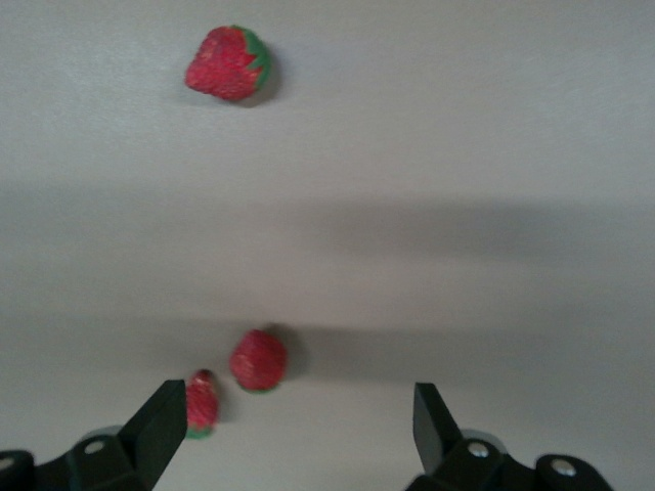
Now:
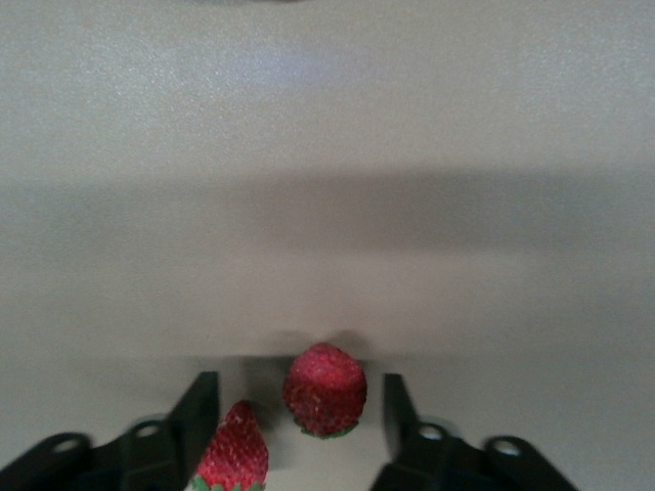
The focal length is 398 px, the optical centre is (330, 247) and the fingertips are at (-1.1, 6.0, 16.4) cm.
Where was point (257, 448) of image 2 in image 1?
[211, 402]
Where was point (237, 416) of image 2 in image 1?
[199, 380]
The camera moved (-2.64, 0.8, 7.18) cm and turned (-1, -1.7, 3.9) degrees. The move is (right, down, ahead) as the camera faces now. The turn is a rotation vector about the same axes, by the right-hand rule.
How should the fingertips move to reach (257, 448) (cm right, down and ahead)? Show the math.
Match in image 1: (211, 402)
Lens distortion: small
Corrected for the turn = (211, 402) rotated by (1, 1.7, -3.9) degrees = (235, 400)
Parallax in y = 400 - 448 = -48 px
Pixels from centre = 400 - 247 = 153 px
Depth = (focal length · move down - pixels from centre · move ahead) / parallax = (398 · 0.8 - 153 · 7.18) / (-48) = (318.4 - 1098.54) / (-48) = -780.14 / (-48) = 16.3 cm
Right of the camera = (x - centre x) · depth / focal length = (257 - 330) · 16.3 / 398 = -3.0 cm
Down from the camera = (y - centre y) · depth / focal length = (448 - 247) · 16.3 / 398 = 8.2 cm
Offset = (right, down, depth) - fingertips = (-3.0, 8.2, 16.3) - (-1.1, 6.0, 16.4) = (-1.9, 2.2, -0.1) cm
Would closing now pinch that exact spot? no
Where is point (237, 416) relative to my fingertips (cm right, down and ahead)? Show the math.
Match in image 1: (199, 380)
Lens distortion: small
Corrected for the turn = (199, 380) rotated by (1, 1.7, -3.9) degrees = (222, 379)
Parallax in y = 379 - 416 = -37 px
Pixels from centre = 379 - 247 = 132 px
Depth = (focal length · move down - pixels from centre · move ahead) / parallax = (398 · 0.8 - 132 · 7.18) / (-37) = (318.4 - 947.76) / (-37) = -629.36 / (-37) = 17.0 cm
Right of the camera = (x - centre x) · depth / focal length = (237 - 330) · 17.0 / 398 = -4.0 cm
Down from the camera = (y - centre y) · depth / focal length = (416 - 247) · 17.0 / 398 = 7.2 cm
Offset = (right, down, depth) - fingertips = (-4.0, 7.2, 17.0) - (-1.1, 6.0, 16.4) = (-2.9, 1.2, 0.6) cm
Would closing now pinch that exact spot? maybe
